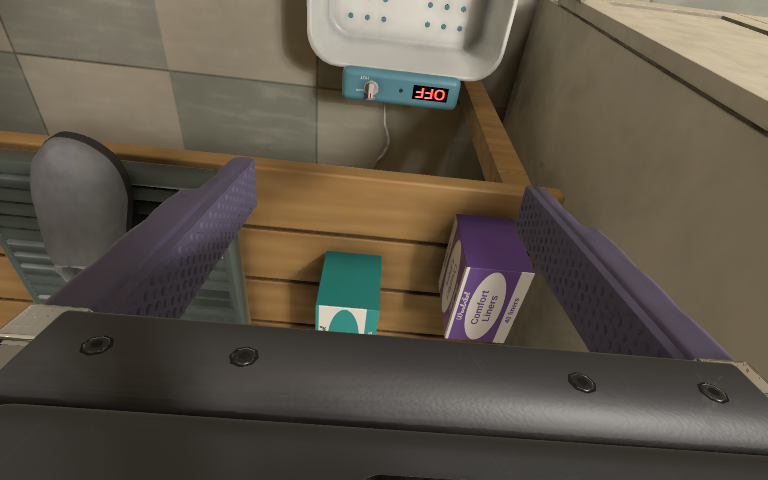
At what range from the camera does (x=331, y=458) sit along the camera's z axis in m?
0.056

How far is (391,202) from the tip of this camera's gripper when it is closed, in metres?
0.314

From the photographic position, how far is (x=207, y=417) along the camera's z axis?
61 mm

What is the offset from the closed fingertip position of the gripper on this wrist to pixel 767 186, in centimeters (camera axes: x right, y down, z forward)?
(26.8, -1.6, 9.2)

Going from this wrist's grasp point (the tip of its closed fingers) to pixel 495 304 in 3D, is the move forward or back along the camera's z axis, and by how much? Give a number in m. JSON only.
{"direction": "forward", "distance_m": 0.278}

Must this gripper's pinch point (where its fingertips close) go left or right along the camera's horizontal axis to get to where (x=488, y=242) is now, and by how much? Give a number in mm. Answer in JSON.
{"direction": "right", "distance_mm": 118}

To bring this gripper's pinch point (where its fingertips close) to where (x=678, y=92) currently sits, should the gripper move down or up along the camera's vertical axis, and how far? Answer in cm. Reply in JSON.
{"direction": "up", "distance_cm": 11.6}

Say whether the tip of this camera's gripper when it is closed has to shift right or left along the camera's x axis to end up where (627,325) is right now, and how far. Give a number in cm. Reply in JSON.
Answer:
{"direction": "right", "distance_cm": 6.5}

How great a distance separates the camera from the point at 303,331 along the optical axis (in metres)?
0.079

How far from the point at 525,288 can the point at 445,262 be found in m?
0.124

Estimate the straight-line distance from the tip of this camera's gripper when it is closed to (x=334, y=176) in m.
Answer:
0.303

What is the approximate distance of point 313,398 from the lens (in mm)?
65

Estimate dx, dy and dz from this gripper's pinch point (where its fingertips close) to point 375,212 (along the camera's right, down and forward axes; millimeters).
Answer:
(-13, -13, 323)

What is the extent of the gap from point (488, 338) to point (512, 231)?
0.135 metres

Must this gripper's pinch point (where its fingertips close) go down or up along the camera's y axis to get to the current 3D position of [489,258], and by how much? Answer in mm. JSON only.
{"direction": "down", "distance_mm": 42}

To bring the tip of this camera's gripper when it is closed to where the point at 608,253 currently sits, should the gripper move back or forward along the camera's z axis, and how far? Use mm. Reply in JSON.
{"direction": "back", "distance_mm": 61}

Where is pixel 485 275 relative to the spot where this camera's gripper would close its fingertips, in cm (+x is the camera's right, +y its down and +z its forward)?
(10.7, 6.0, 25.0)

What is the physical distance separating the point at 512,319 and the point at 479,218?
0.127 metres

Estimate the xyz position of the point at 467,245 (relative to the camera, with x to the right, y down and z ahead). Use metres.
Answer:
(0.095, 0.006, 0.480)

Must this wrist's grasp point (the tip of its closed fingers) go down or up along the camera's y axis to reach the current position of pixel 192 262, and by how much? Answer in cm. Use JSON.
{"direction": "down", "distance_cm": 2.9}
